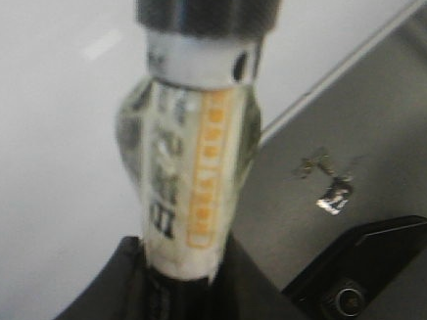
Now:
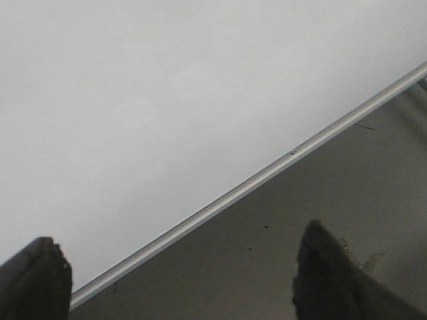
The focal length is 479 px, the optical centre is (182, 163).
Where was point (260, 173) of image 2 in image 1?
[274, 123]
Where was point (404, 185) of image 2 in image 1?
[382, 84]
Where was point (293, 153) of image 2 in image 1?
[308, 94]
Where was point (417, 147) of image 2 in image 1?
[392, 42]
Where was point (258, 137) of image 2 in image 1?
[273, 85]
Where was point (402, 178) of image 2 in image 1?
[379, 77]
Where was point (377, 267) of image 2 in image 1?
[361, 171]
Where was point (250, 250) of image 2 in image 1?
hidden
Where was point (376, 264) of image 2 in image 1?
[360, 168]
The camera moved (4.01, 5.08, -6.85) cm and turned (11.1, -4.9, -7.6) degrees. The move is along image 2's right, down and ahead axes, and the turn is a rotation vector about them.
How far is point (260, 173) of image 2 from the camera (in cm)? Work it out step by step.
In image 1: (274, 123)
Lens distortion: small
With the camera's turn undone = (274, 123) rotated by (-11.1, 4.9, 7.6) degrees = (316, 232)
Shift in y = 232 - 173 = 59 px
Pixels from centre = 232 - 163 = 69 px
Depth = (focal length × move down - pixels from centre × move ahead) / shift = (479 × 5.08 - 69 × (-6.85)) / 59 = (2433.32 - (-472.65)) / 59 = 2905.97 / 59 = 49.3 cm
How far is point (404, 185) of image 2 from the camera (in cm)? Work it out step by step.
In image 1: (382, 84)
Lens distortion: small
With the camera's turn undone = (382, 84) rotated by (-11.1, 4.9, 7.6) degrees = (433, 207)
Shift in x = 433 - 404 = 29 px
Pixels from centre = 433 - 182 = 251 px
Depth = (focal length × move right - pixels from centre × move ahead) / shift = (479 × 4.01 - 251 × (-6.85)) / 29 = (1920.79 - (-1719.35)) / 29 = 3640.14 / 29 = 125.5 cm
